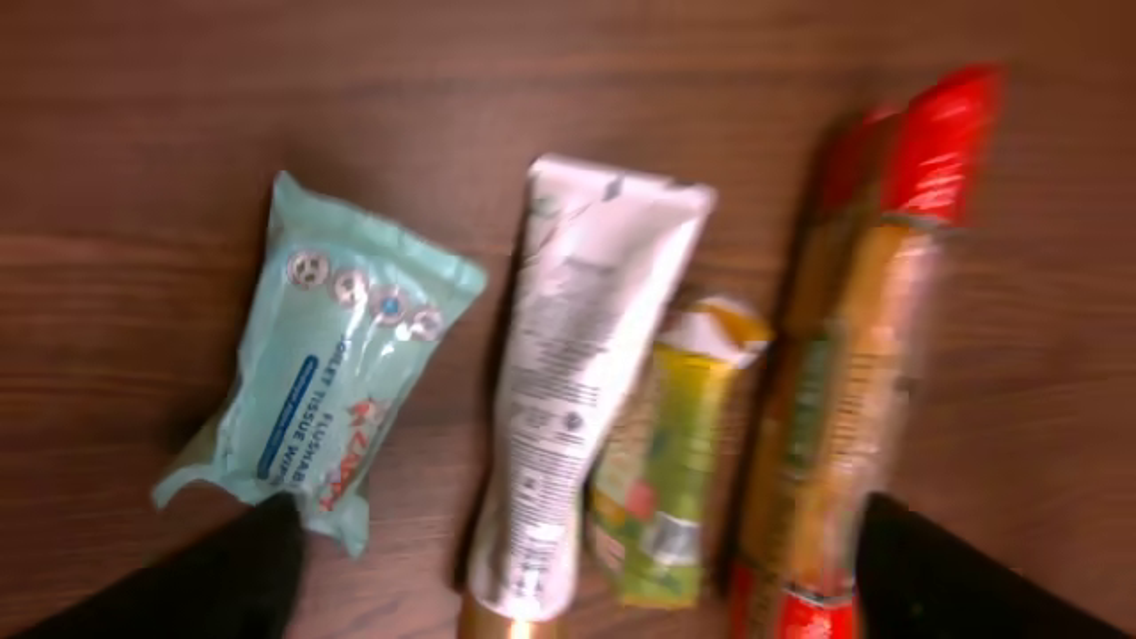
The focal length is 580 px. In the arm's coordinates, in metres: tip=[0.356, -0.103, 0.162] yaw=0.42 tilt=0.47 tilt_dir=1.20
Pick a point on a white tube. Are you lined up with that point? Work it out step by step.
White tube: at (616, 220)
Spot straight below the gripper: (438, 347)
Gap right in the picture ≈ 0.070 m
Gap up in the picture ≈ 0.056 m
Picture right, in the arm's axes = (cos(yaw), sin(yaw)) = (cos(0.42), sin(0.42)) = (0.913, 0.408)
Picture up, in the arm's axes = (-sin(yaw), cos(yaw)) = (-0.408, 0.913)
Move = gap right × picture right + gap up × picture up = 0.070 × (0.913, 0.408) + 0.056 × (-0.408, 0.913) = (0.041, 0.080) m
New position = tip + move = (0.356, -0.103) + (0.041, 0.080) = (0.397, -0.023) m
Length of the move = √(0.041² + 0.080²) = 0.090 m
Lined up (within 0.02 m)? 0.090 ≥ 0.02, so no
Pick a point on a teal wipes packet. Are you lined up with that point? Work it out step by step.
Teal wipes packet: at (364, 291)
Spot straight below the gripper: (438, 347)
Gap right in the picture ≈ -0.030 m
Gap up in the picture ≈ 0.028 m
Picture right, in the arm's axes = (cos(yaw), sin(yaw)) = (cos(0.42), sin(0.42)) = (0.913, 0.408)
Picture up, in the arm's axes = (-sin(yaw), cos(yaw)) = (-0.408, 0.913)
Move = gap right × picture right + gap up × picture up = -0.030 × (0.913, 0.408) + 0.028 × (-0.408, 0.913) = (-0.039, 0.013) m
New position = tip + move = (0.356, -0.103) + (-0.039, 0.013) = (0.317, -0.090) m
Length of the move = √((-0.039)² + 0.013²) = 0.041 m
Lined up (within 0.02 m)? 0.041 ≥ 0.02, so no
